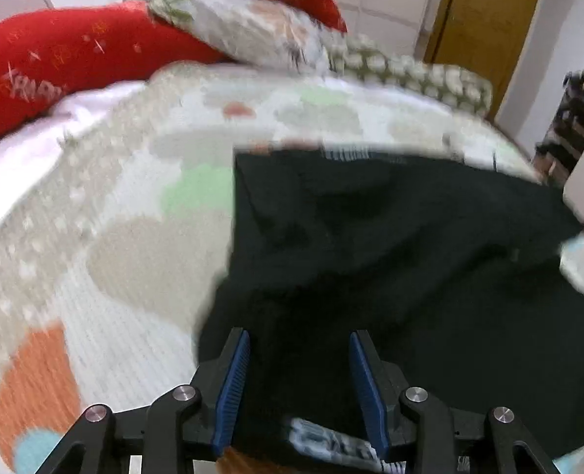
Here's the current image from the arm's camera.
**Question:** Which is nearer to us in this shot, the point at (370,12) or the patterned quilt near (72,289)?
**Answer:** The nearer one is the patterned quilt near (72,289).

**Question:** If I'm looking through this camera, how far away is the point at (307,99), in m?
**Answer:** Maybe 0.448 meters.

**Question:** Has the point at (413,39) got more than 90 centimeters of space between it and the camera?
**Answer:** Yes.

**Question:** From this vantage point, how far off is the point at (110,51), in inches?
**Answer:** I'd say 16.4 inches.

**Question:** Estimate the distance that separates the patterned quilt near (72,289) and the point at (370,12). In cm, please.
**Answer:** I get 221.5 centimeters.

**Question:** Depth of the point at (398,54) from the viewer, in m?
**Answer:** Its depth is about 1.768 meters.

